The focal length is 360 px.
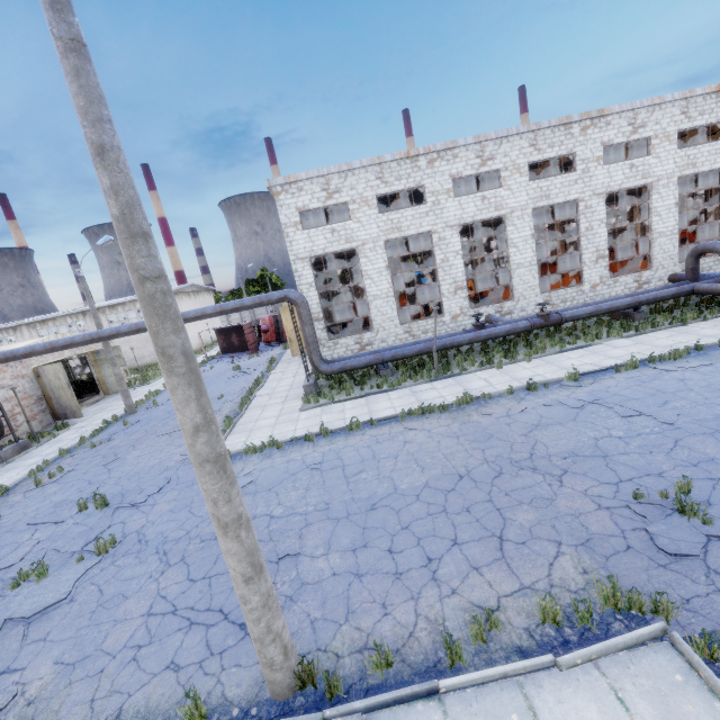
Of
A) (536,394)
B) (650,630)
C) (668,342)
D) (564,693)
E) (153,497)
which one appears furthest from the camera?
(668,342)

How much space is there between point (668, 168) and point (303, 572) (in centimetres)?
2872

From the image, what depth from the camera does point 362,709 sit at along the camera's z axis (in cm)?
455

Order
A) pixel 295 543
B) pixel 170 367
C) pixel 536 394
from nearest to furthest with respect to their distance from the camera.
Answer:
pixel 170 367, pixel 295 543, pixel 536 394

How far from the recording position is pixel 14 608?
7742 mm

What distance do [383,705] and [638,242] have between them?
4574 centimetres

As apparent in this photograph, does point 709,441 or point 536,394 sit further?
point 536,394

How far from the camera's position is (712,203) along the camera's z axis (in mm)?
40062

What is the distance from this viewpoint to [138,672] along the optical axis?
18.9 feet

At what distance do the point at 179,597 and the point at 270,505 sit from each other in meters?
2.82

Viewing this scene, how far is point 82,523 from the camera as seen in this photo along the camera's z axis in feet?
35.0

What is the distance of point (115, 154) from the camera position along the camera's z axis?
11.5 ft

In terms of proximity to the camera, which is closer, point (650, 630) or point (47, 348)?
point (650, 630)

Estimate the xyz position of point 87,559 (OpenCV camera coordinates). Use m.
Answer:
(-6.74, 4.93, 8.89)

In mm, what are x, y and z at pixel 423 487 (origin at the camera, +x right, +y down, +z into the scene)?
(1564, 3142, 8859)

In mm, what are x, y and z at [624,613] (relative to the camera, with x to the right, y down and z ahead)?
(3729, 3570, 5066)

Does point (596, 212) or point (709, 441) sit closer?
point (709, 441)

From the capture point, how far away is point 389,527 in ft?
25.5

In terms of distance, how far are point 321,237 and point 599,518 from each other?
18.6 m

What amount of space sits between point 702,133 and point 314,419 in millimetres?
41855

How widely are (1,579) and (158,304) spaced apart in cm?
1034

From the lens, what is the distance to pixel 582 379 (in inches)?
511

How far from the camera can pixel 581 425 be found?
1008 cm
